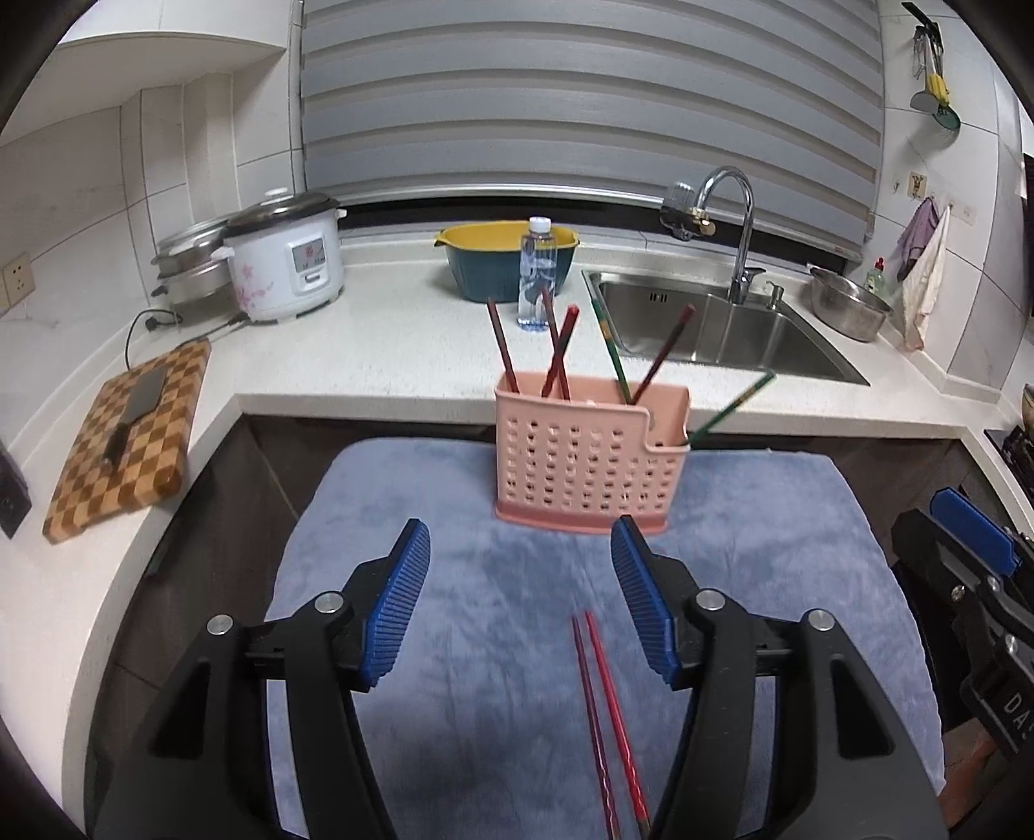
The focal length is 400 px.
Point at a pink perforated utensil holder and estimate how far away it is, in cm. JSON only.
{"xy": [594, 459], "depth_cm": 36.1}
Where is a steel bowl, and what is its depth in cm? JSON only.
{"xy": [841, 304], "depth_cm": 72.7}
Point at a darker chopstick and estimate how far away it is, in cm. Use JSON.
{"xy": [654, 366], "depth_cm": 33.2}
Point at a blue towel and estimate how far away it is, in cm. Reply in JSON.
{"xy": [475, 730], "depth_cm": 23.6}
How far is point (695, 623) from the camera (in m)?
0.069
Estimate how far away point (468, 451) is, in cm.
49.2
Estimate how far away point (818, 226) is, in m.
0.827
